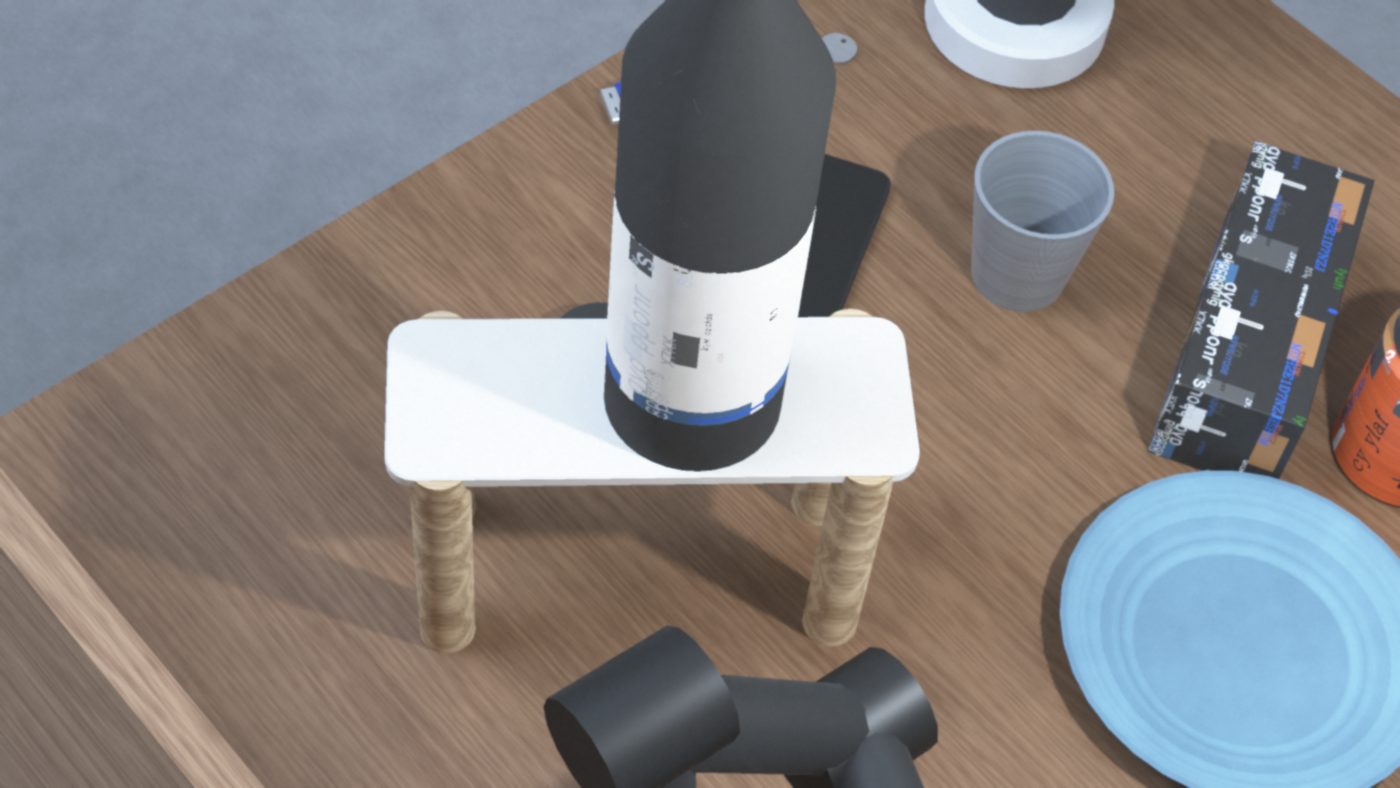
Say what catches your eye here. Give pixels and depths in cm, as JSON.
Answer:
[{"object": "box", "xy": [1263, 316], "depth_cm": 128.9}, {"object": "cup", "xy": [1037, 201], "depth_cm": 137.3}]

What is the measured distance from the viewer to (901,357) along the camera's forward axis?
113.9 cm

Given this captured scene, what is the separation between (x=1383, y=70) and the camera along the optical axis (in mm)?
2675

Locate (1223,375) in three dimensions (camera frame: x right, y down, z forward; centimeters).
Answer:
(29.1, -1.0, 126.3)

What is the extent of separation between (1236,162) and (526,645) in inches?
22.38

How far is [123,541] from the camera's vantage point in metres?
1.237

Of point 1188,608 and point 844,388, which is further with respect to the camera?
point 1188,608

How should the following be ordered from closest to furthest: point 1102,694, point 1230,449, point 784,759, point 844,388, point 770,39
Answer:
1. point 770,39
2. point 784,759
3. point 844,388
4. point 1102,694
5. point 1230,449

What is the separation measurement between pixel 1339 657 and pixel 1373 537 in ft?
0.240

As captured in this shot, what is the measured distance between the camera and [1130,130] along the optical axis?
145.9cm

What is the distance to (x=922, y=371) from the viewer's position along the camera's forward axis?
52.69 inches

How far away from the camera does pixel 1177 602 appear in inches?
49.39

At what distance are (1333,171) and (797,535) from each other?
39.7 centimetres

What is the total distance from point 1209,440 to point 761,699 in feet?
1.466

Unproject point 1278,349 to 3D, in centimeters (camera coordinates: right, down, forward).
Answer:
(32.5, -2.5, 127.6)

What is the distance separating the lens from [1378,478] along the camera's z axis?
128.8 centimetres

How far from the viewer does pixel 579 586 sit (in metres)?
1.240

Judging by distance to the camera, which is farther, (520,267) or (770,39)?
(520,267)
